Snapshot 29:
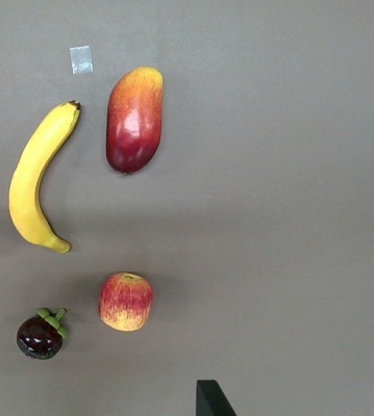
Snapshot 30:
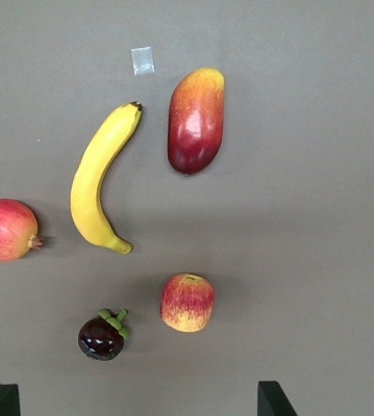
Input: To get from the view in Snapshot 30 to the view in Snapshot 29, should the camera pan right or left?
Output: right
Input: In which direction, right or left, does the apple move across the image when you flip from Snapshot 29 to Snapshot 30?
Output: right
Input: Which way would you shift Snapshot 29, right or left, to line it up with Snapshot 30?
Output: right
